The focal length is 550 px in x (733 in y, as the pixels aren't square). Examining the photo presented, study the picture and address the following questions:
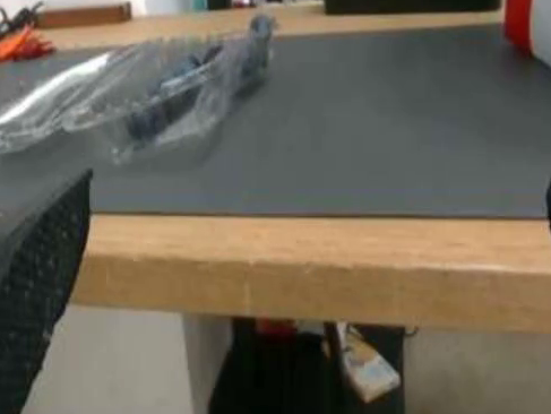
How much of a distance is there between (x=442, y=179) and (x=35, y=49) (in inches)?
22.35

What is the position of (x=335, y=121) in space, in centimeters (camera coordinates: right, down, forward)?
(3.9, -4.2, 35.6)

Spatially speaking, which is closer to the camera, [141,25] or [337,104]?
[337,104]

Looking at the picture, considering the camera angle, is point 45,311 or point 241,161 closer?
point 45,311

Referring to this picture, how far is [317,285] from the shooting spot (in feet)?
0.716

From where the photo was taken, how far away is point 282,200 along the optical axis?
265 mm

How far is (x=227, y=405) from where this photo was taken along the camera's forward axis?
1264mm

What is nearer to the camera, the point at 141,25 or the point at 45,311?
the point at 45,311

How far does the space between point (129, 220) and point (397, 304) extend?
0.431ft

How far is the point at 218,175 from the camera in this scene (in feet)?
0.977

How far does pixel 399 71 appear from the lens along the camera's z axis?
44.6 centimetres

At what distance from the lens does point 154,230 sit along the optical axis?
25.4 cm

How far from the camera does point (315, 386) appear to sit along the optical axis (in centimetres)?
129.2

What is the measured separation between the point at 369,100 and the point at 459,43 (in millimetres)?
177

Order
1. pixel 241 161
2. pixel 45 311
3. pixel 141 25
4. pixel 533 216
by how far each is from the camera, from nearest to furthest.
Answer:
pixel 45 311, pixel 533 216, pixel 241 161, pixel 141 25

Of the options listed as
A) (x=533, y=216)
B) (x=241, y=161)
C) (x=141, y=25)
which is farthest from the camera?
(x=141, y=25)

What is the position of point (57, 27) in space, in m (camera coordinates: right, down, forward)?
(-0.359, -0.220, 0.879)

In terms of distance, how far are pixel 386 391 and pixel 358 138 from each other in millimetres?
997

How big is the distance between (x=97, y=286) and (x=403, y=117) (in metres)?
0.206

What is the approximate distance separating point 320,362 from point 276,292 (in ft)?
3.803

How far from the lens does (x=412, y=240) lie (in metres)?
0.225

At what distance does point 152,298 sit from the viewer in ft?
0.783

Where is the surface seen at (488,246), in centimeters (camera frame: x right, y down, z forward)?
(8.3, 1.1, 21.4)
